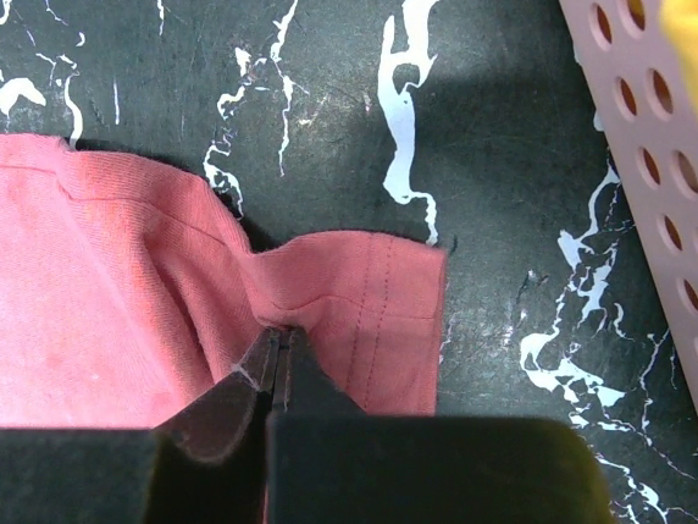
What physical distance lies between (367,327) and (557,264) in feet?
0.171

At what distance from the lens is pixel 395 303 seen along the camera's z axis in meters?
0.145

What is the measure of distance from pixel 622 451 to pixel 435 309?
67 mm

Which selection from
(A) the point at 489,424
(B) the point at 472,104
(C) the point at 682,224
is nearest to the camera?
(A) the point at 489,424

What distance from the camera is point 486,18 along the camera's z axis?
0.428ft

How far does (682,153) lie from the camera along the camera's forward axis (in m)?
0.098

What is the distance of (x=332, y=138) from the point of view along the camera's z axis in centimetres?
13.9

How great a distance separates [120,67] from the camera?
13.9 centimetres

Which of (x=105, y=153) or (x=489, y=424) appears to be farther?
(x=105, y=153)

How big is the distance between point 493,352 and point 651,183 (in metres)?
0.057

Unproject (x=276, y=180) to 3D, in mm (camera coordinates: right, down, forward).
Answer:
(-20, -22, 143)

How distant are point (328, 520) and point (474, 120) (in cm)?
12.2

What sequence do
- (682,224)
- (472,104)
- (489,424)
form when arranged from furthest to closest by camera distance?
1. (472,104)
2. (682,224)
3. (489,424)

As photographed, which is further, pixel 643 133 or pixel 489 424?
pixel 643 133

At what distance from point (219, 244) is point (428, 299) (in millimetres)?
59

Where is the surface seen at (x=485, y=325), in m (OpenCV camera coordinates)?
(0.037, 0.017, 0.147)

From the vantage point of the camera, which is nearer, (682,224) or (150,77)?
(682,224)

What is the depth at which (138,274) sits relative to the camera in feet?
0.466

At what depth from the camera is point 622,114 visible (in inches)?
4.62

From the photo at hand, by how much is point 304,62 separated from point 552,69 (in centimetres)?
6.0

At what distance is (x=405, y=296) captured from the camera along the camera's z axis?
14.4 cm

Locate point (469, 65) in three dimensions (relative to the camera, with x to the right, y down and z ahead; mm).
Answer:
(29, -48, 133)

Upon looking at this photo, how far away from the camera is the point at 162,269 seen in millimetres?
144
